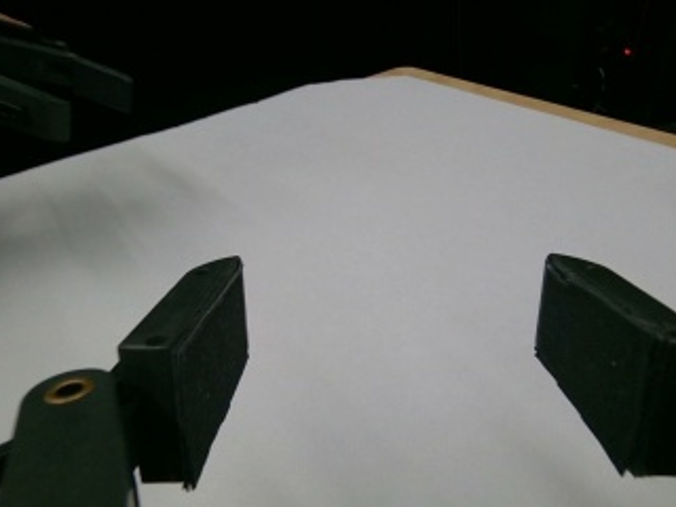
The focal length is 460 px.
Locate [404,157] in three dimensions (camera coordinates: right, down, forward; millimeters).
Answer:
(59, -85, 406)

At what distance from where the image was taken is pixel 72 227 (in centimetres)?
36.2

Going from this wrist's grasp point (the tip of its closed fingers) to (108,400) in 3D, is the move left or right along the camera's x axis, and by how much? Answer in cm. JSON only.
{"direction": "left", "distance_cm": 4.3}

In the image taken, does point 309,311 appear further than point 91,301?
No

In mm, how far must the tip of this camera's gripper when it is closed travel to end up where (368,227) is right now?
215

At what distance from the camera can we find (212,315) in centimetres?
7.9

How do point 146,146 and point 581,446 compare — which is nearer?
point 581,446

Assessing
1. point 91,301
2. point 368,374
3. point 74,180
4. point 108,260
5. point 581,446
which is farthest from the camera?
point 74,180

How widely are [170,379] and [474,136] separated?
412mm

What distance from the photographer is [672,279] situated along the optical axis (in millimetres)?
254

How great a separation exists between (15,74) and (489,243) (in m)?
0.33

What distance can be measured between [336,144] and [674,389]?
0.40 metres

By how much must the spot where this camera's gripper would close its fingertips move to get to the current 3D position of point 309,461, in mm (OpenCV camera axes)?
(-25, 81, 81)

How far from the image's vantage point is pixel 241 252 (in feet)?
1.03

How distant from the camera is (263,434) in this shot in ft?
0.67

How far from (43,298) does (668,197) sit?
16.95 inches

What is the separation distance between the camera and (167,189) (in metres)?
0.40

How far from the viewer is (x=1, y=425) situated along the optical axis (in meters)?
0.22

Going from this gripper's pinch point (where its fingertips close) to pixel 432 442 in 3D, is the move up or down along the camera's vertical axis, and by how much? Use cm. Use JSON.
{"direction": "down", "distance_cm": 7.4}

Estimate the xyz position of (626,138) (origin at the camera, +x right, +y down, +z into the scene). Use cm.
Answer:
(25.8, -10.3, 39.9)

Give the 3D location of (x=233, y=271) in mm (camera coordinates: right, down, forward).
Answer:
(-21, 4, 92)

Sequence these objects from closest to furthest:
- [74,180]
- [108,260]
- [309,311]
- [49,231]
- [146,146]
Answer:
[309,311], [108,260], [49,231], [74,180], [146,146]

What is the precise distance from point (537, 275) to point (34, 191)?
0.42 m

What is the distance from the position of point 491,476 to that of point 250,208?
255 mm

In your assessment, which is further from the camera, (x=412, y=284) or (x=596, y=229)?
(x=596, y=229)

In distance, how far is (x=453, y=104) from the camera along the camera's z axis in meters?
0.50

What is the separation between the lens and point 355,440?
0.648 ft
